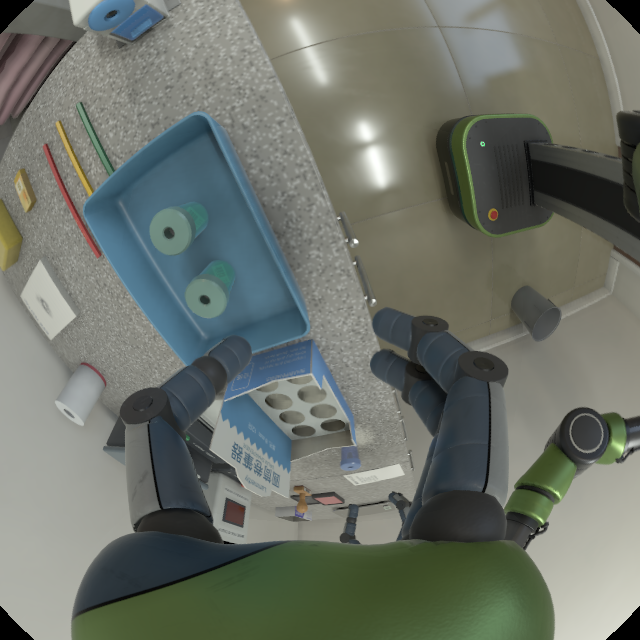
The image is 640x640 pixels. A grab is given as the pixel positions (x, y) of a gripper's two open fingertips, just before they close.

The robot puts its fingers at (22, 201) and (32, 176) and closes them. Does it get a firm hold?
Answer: Yes

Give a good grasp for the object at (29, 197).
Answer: [[17, 167], [38, 212]]

